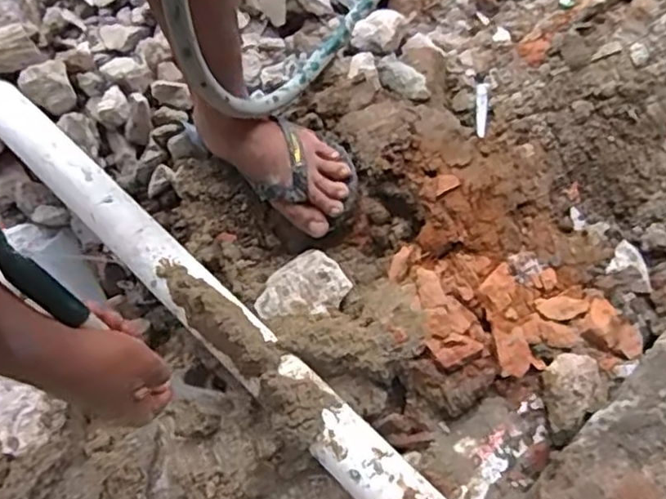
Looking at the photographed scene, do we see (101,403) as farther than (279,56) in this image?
No

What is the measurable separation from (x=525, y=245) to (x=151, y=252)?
43.7cm

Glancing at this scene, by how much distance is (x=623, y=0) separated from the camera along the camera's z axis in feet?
2.925

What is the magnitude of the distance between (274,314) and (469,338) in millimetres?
217

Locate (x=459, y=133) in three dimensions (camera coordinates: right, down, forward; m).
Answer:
(0.155, -0.141, 0.795)

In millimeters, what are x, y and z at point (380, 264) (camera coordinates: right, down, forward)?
(57, 18, 777)

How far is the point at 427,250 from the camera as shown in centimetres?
75.8

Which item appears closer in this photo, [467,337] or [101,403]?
[101,403]

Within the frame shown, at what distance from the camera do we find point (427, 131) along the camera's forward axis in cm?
79.7

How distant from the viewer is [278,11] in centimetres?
93.2

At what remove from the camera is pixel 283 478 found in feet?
2.168

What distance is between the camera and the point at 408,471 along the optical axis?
2.017 ft

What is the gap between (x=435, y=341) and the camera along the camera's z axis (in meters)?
0.706

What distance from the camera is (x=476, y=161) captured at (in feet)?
2.594

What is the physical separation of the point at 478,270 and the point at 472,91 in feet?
0.895

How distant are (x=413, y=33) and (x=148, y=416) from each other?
62.4 centimetres

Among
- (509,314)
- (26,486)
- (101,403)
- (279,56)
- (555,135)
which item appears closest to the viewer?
(101,403)

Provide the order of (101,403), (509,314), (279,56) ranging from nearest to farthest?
(101,403) → (509,314) → (279,56)

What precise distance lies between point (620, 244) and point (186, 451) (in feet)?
1.842

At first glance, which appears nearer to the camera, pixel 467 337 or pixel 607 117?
pixel 467 337

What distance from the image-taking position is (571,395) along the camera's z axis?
2.235 feet

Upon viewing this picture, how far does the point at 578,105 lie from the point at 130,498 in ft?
2.288

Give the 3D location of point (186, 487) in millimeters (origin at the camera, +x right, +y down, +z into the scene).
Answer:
(-139, 226, 630)
